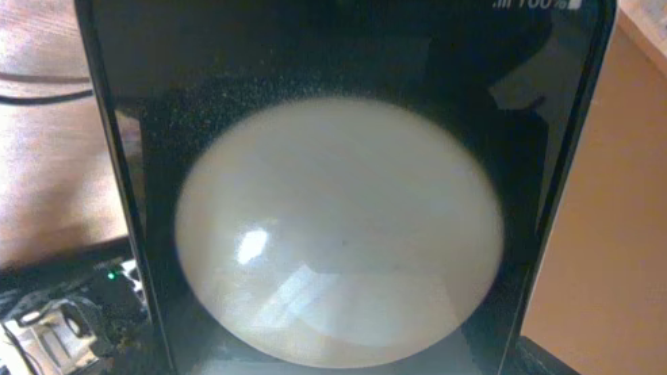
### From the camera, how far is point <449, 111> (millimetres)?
~67 mm.

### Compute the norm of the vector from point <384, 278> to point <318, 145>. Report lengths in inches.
~1.1 in.

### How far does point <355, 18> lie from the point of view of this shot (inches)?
~2.5 in.

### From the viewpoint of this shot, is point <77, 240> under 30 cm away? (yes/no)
No.

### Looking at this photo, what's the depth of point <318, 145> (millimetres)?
~70 mm.

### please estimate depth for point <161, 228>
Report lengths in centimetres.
~7.6 cm.

